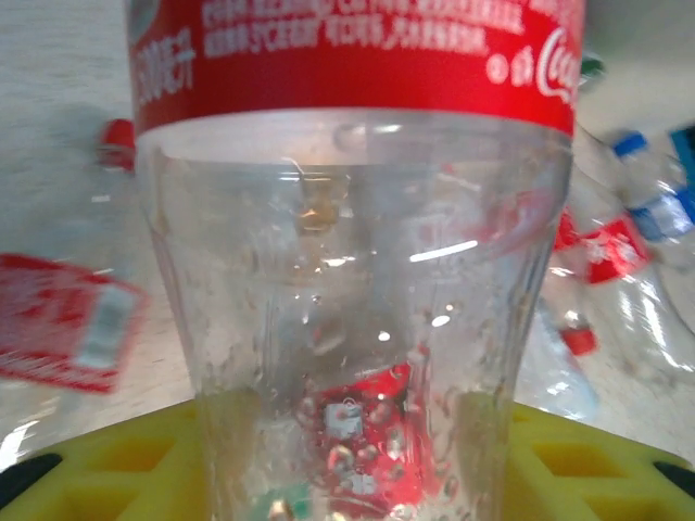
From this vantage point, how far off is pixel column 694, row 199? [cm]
42.1
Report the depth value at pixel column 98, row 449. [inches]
2.6
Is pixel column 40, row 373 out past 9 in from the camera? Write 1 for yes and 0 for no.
0
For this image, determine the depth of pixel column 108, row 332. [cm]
17.0
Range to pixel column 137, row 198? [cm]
24.2
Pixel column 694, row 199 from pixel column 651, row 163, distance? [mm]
54
